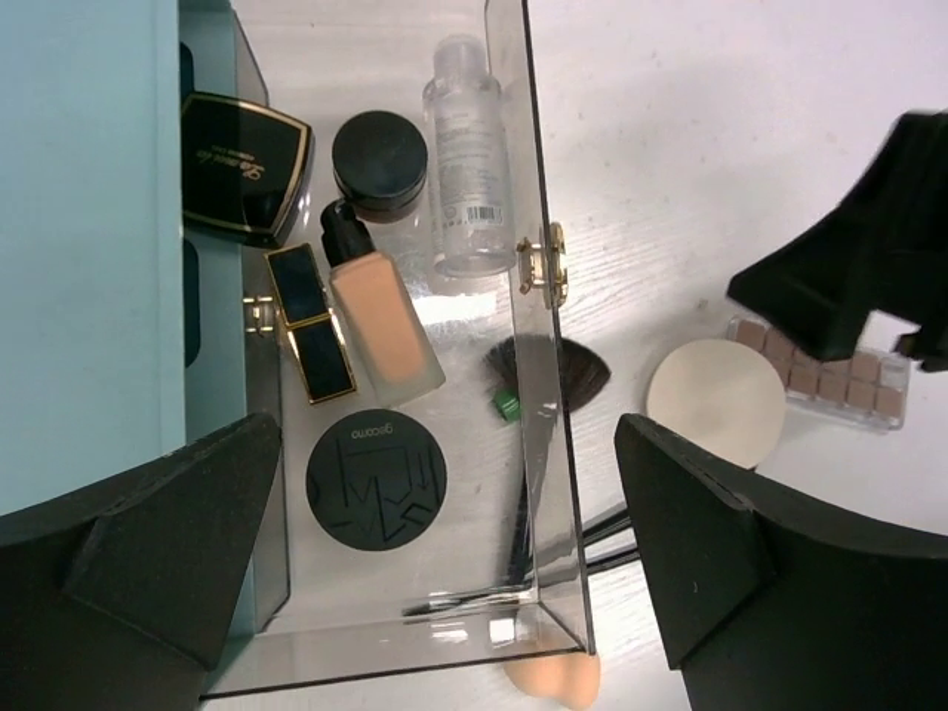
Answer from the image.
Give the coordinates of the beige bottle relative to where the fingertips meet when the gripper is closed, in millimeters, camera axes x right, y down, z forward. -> (-36, -36, 113)
